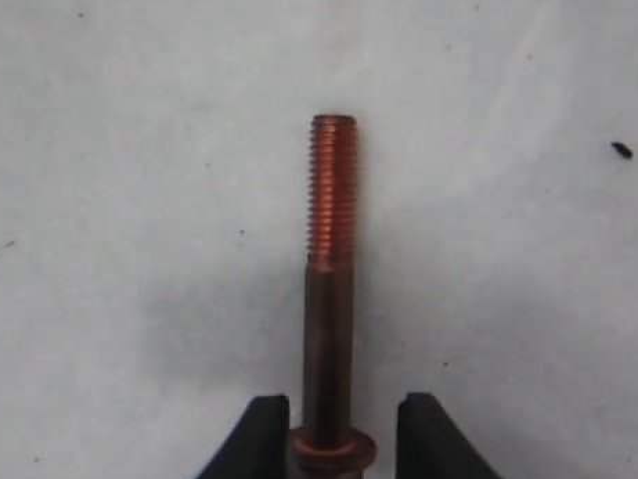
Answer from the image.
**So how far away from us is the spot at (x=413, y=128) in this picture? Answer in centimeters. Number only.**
13.2

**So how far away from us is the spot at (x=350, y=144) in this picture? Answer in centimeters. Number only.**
12.1

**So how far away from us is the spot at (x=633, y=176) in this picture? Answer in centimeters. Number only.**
13.4

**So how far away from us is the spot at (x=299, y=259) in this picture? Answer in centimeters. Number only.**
13.8

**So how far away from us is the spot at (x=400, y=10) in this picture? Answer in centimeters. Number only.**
12.8

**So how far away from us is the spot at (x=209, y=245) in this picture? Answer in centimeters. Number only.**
13.7

